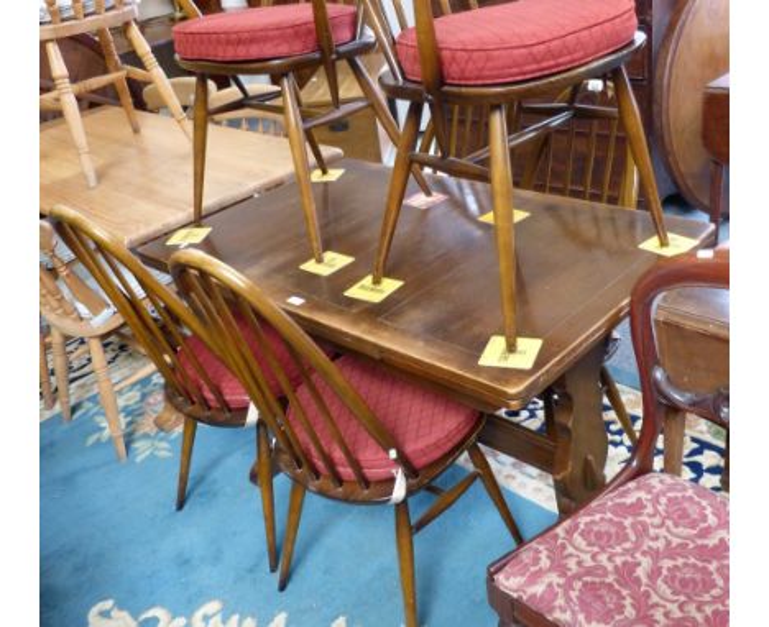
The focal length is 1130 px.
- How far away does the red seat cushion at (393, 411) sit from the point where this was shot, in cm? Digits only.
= 230.8
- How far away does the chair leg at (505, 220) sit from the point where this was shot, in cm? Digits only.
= 205.1
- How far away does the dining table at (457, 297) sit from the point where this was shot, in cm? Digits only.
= 229.7
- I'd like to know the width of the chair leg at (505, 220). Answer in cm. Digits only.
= 3.0
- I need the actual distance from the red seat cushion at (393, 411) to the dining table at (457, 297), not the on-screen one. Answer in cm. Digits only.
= 26.6
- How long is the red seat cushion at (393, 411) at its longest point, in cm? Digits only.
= 37.6
